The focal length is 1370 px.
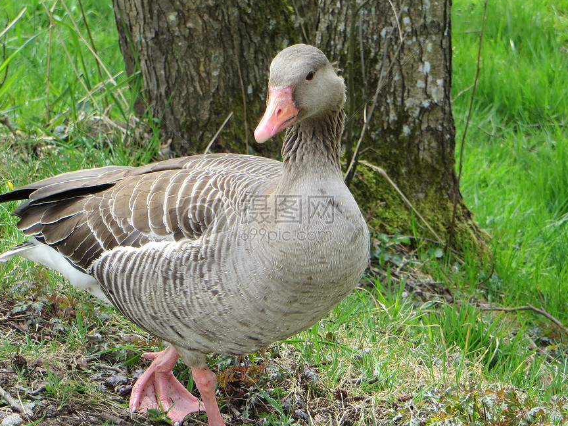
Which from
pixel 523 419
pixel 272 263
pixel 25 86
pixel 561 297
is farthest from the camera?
pixel 25 86

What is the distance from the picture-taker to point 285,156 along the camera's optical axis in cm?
619

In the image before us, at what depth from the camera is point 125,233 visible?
21.4ft

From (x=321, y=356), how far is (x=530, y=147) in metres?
6.05

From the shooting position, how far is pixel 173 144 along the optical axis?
10.4 metres

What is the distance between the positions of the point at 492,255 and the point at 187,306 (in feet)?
14.0

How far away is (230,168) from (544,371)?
2.55 metres

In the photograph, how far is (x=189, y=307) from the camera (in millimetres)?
5983

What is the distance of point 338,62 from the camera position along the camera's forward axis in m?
9.06

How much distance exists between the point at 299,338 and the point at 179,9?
2.76 m

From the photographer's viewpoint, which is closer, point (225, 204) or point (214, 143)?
point (225, 204)

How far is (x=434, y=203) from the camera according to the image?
32.7 feet

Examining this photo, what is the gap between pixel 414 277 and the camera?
9594 millimetres

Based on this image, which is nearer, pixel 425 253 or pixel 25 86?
pixel 425 253

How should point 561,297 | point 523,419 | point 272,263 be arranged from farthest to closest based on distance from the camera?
point 561,297 > point 523,419 > point 272,263

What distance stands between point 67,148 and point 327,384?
3.77 m

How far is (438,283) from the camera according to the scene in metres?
9.47

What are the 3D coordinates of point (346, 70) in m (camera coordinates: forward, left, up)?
(9.37, -0.42, 0.97)

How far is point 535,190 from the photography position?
11.7 m

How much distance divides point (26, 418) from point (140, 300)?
33.8 inches

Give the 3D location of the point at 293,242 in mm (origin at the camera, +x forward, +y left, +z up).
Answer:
(5667, -39, -121)

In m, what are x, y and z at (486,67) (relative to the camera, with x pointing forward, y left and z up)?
(13.87, -2.03, 1.47)

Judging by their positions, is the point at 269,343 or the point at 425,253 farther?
the point at 425,253
